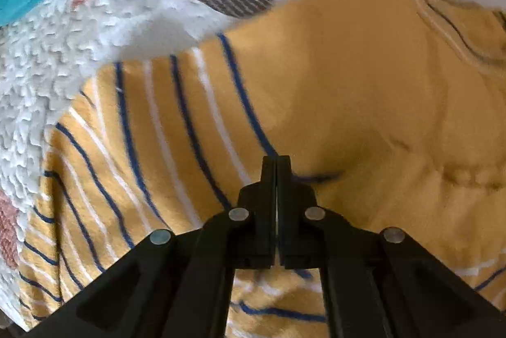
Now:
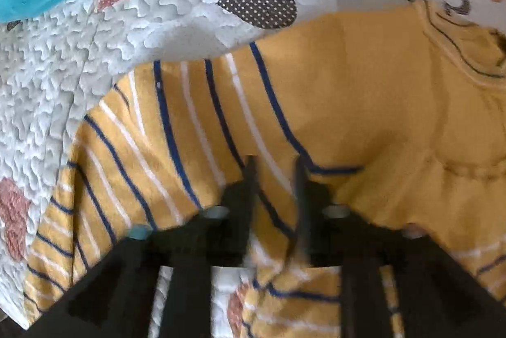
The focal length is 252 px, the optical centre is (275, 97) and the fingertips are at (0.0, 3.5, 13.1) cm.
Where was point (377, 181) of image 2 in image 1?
[361, 188]
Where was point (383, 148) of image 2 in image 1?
[369, 148]
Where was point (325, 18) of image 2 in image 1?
[304, 0]
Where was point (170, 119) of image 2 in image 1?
[130, 125]
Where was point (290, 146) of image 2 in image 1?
[261, 149]
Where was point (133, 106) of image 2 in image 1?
[98, 111]
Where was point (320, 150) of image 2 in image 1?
[295, 152]
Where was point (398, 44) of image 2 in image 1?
[390, 29]
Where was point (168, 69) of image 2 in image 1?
[130, 69]
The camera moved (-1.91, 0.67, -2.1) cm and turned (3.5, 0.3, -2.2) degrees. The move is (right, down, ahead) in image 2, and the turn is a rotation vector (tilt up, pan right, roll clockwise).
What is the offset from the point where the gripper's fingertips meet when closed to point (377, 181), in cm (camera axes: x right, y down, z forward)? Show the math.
Same point in image 1: (361, 188)
Lens distortion: significant, but it mostly cancels in the depth
With the camera's turn undone = (361, 188) rotated by (-3.5, -0.3, 2.2) degrees = (358, 209)
Shift in y = 209 - 181 = 28 px
Pixels from centre = 209 - 97 = 112 px
Depth = (focal length * move down - pixels from centre * move ahead) / shift = (252 * 0.67 - 112 * (-2.1)) / 28 = (168.84 - (-235.2)) / 28 = 404.04 / 28 = 14.4 cm
Right of the camera ~ 6.4 cm
Down from the camera ~ 5.3 cm
From the fingertips = (right, down, depth) - fingertips = (6.4, 5.3, 14.4) - (0.0, 3.5, 13.1) = (6.4, 1.8, 1.3) cm
If I closed now, would that point be between the fingertips? no
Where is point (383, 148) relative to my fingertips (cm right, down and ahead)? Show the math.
Same point in image 1: (369, 148)
Lens distortion: small
With the camera's turn undone = (369, 148) rotated by (-3.5, -0.3, 2.2) degrees = (367, 168)
Shift in y = 168 - 148 = 20 px
Pixels from centre = 168 - 97 = 71 px
Depth = (focal length * move down - pixels from centre * move ahead) / shift = (252 * 0.67 - 71 * (-2.1)) / 20 = (168.84 - (-149.1)) / 20 = 317.94 / 20 = 15.9 cm
Right of the camera ~ 7.4 cm
Down from the camera ~ 3.5 cm
From the fingertips = (right, down, depth) - fingertips = (7.4, 3.5, 15.9) - (0.0, 3.5, 13.1) = (7.4, 0.0, 2.8) cm
If I closed now, would that point be between the fingertips? no
